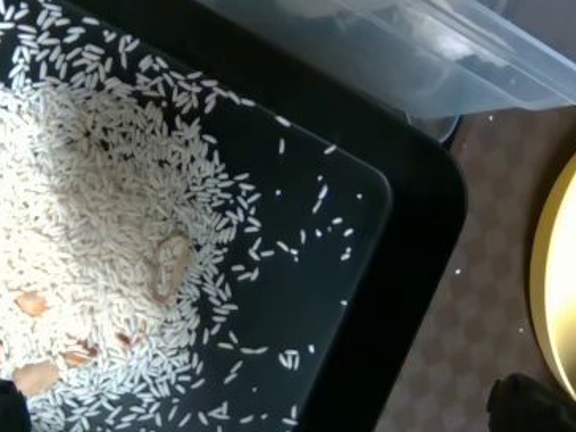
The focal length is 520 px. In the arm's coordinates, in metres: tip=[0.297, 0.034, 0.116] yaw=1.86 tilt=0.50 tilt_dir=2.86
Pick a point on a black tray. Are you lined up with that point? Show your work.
Black tray: pixel (153, 15)
Spot straight below the gripper: (167, 293)
Gap right in the image ~ -0.008 m
Gap up in the image ~ 0.107 m
Image right, in the arm's axes = (cos(yaw), sin(yaw)) = (cos(1.86), sin(1.86)) = (-0.285, 0.958)
Image up, in the arm's axes = (-sin(yaw), cos(yaw)) = (-0.958, -0.285)
Move = gap right * image right + gap up * image up = -0.008 * (-0.285, 0.958) + 0.107 * (-0.958, -0.285) = (-0.100, -0.038) m
Goal = tip + move = (0.297, 0.034) + (-0.100, -0.038) = (0.197, -0.004) m
Length of the move = sqrt((-0.100)**2 + (-0.038)**2) = 0.107 m
Lined up (within 0.02 m)? 0.107 >= 0.02, so no
